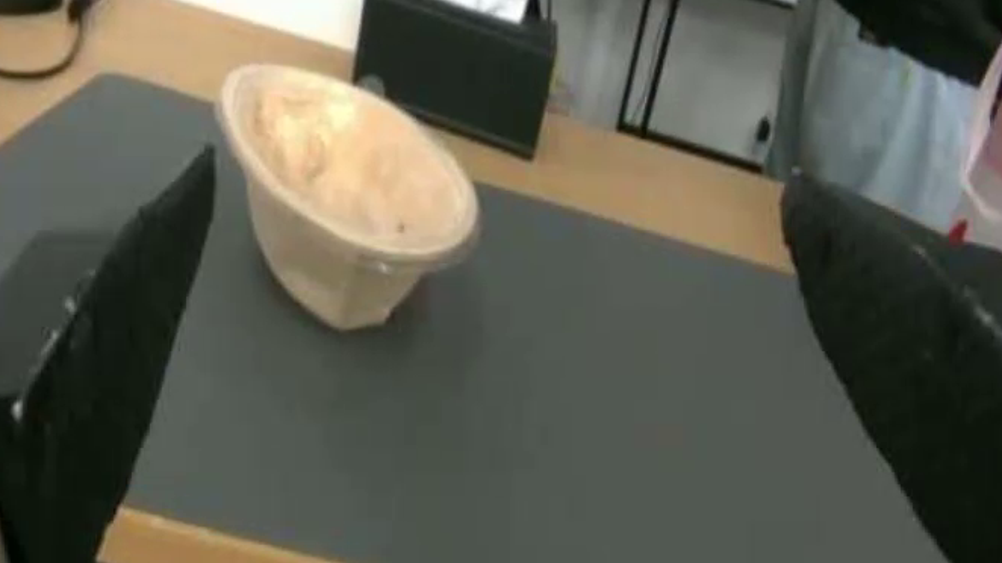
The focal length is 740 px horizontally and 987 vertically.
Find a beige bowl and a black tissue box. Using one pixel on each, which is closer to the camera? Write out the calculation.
Beige bowl: pixel (357, 244), depth ≈ 37.3 cm
Black tissue box: pixel (468, 70), depth ≈ 75.2 cm
Compare the depths: 37.3 < 75.2
Closer to the camera: beige bowl
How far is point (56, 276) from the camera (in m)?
0.091
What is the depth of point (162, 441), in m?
0.330
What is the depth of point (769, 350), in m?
0.547
